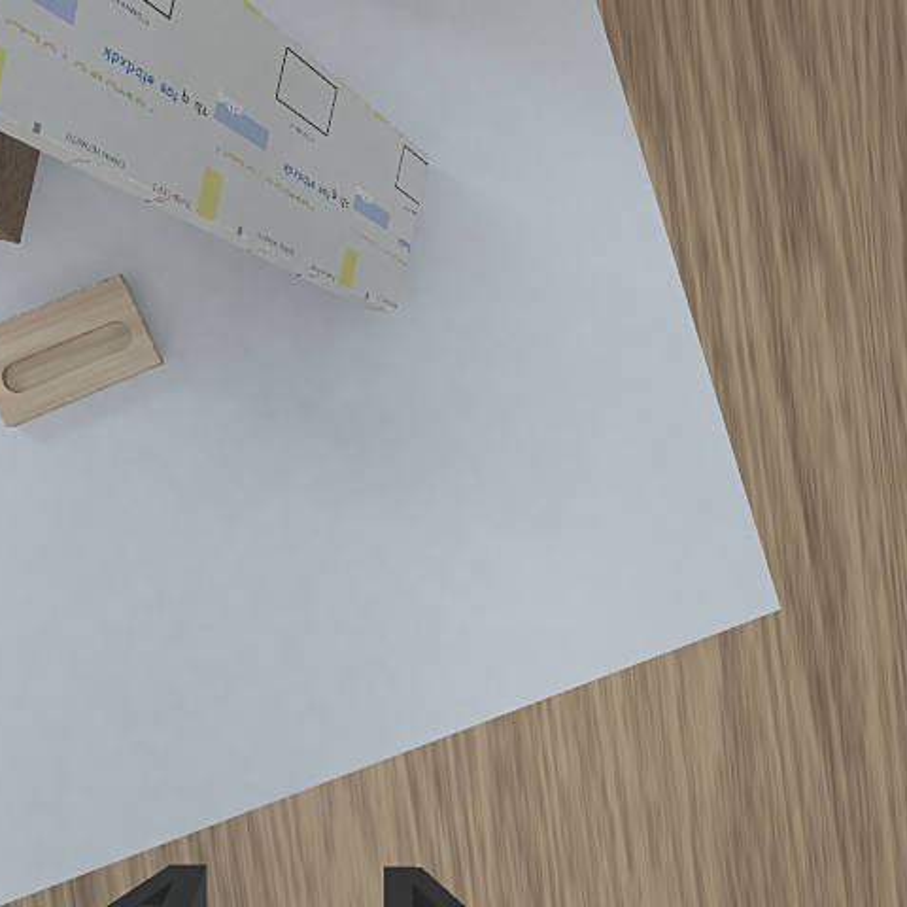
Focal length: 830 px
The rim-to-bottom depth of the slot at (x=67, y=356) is 0.5 centimeters.
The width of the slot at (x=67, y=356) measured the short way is 1.2 centimeters.
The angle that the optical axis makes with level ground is 78°.
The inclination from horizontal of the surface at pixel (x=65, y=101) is 49°.
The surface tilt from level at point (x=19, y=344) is 1°.
